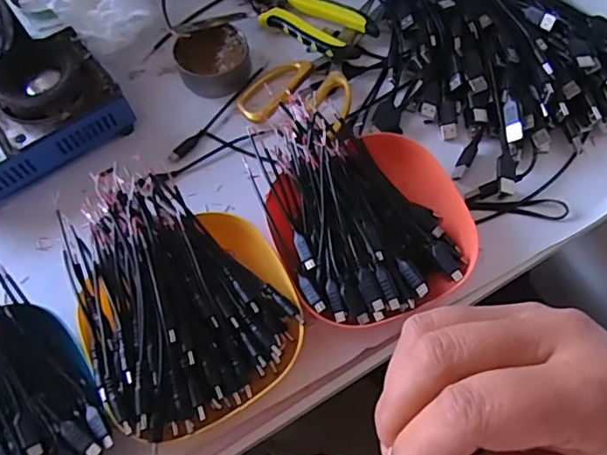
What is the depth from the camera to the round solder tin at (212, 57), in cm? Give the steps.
Opposite edges: (174, 60), (251, 60)
Real span across the line of sight ≈ 6.7 cm
Apparent span = 251 − 174 = 77 px
Focal length ≈ 540 px
Distance = focal length × real span ÷ apparent span = 540 × 6.7 ÷ 77 = 47.0 cm
